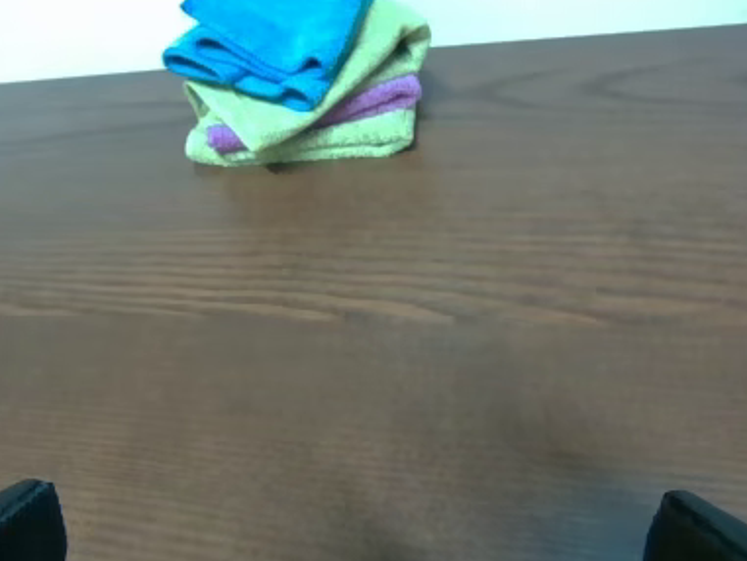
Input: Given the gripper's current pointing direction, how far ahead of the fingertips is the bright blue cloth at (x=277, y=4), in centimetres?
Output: 40.1 cm
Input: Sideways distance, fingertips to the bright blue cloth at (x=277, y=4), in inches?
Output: left 2.0 in
